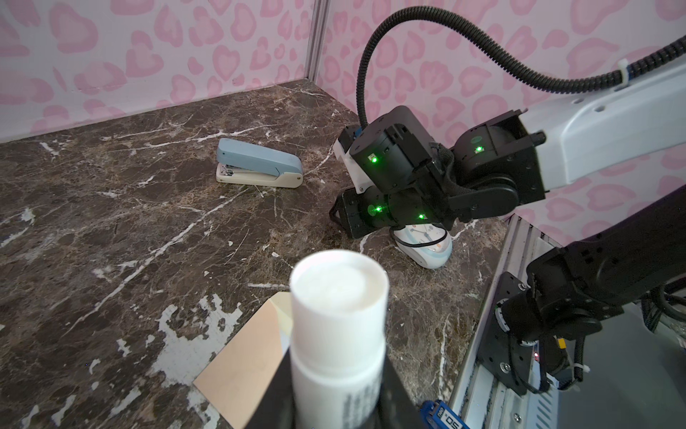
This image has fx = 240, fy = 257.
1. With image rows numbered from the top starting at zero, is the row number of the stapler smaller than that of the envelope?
yes
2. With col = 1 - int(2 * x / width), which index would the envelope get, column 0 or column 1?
column 1
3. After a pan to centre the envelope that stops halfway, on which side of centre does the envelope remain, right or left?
left
